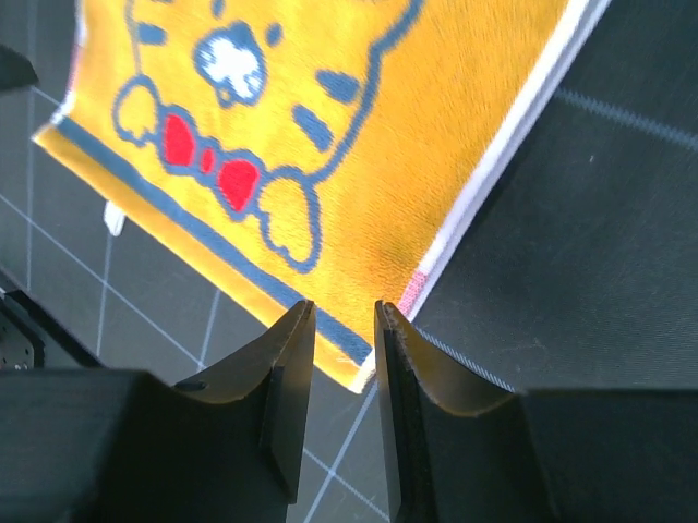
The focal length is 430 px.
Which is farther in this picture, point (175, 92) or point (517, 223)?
point (175, 92)

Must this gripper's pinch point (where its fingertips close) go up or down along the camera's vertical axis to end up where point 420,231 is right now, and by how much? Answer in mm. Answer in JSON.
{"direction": "up", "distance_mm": 30}

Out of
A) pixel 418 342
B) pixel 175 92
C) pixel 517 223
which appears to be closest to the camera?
pixel 418 342

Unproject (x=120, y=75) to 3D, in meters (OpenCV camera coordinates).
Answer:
(-0.128, -0.103, 0.235)

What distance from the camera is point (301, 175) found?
0.634 ft

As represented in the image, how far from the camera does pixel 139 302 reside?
297 millimetres

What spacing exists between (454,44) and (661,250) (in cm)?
9.8

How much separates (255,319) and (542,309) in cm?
15.1

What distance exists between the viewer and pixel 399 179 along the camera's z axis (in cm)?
17.0

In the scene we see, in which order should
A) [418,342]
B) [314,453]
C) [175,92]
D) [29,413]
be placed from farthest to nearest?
[314,453]
[175,92]
[418,342]
[29,413]

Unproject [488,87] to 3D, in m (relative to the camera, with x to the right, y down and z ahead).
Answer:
(0.047, -0.060, 0.146)

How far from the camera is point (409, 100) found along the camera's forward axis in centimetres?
16.0

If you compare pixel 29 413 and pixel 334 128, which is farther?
pixel 334 128

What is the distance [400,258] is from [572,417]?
0.146m

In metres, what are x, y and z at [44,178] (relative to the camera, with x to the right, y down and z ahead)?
(-0.235, -0.064, 0.324)

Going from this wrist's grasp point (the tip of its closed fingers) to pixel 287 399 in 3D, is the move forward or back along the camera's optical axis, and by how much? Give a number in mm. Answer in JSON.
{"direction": "back", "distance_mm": 61}

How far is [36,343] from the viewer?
376mm

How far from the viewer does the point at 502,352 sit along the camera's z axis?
0.570 feet

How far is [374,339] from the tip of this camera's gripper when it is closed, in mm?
49

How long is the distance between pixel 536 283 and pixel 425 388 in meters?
0.103

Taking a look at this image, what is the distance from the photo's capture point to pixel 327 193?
18.9 cm

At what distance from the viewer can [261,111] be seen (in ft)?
0.640

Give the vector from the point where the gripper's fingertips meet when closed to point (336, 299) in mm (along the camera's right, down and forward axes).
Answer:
(-4, 0, 49)

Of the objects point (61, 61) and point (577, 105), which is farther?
point (61, 61)

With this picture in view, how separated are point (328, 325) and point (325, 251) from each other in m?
0.036

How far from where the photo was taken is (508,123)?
146 millimetres

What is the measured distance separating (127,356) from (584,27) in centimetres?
34.1
